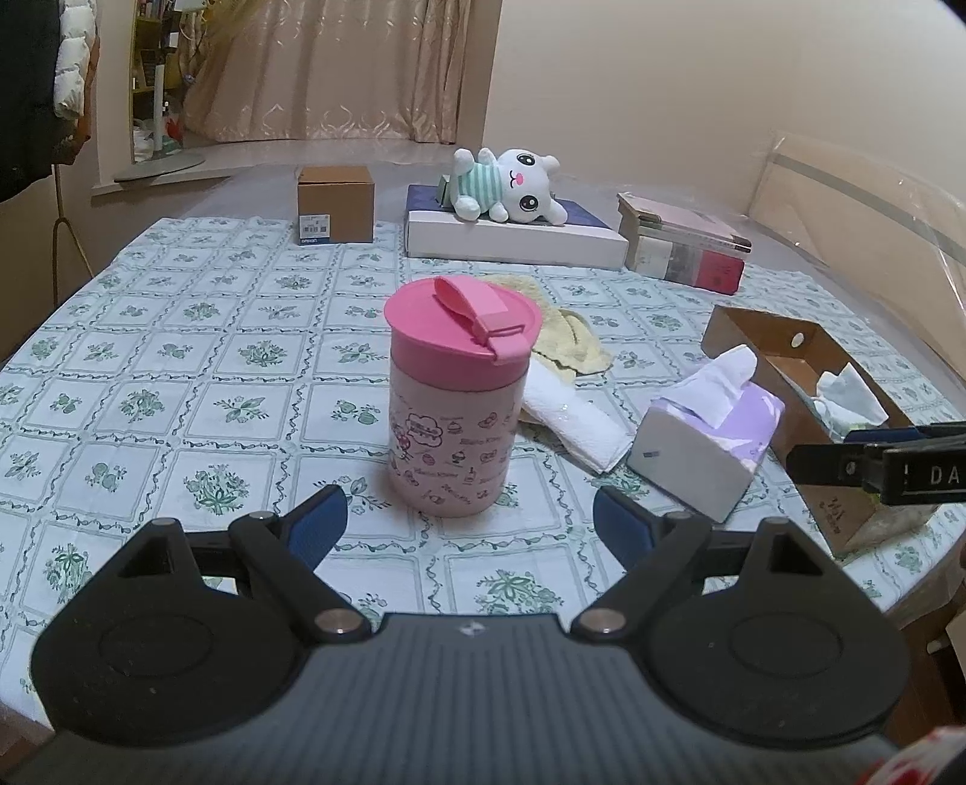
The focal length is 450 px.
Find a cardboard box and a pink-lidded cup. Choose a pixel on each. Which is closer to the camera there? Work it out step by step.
Cardboard box: pixel (337, 197), depth: about 61.9 cm
Pink-lidded cup: pixel (464, 336), depth: about 22.5 cm
Depths: 22.5 < 61.9
Answer: pink-lidded cup
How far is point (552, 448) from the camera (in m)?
0.354
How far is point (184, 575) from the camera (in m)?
0.064
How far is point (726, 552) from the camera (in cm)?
8.3
